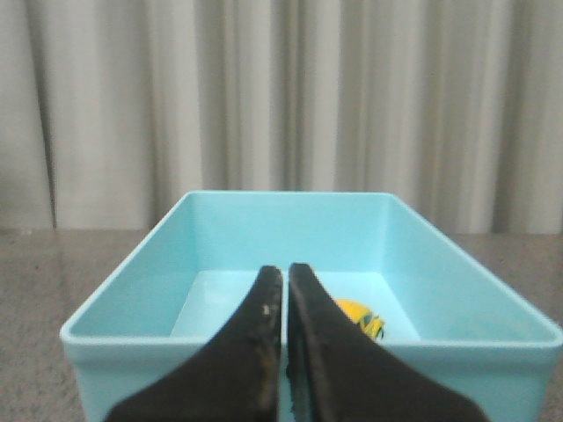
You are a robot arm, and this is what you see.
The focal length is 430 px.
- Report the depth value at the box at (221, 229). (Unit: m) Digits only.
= 0.506
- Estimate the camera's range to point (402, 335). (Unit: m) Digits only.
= 0.390
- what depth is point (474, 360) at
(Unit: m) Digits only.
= 0.204
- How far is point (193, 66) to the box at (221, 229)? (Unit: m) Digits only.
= 0.274
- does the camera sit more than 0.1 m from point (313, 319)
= no
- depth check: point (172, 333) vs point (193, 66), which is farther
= point (193, 66)
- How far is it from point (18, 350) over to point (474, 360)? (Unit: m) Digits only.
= 0.359
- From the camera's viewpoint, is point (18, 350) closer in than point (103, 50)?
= yes
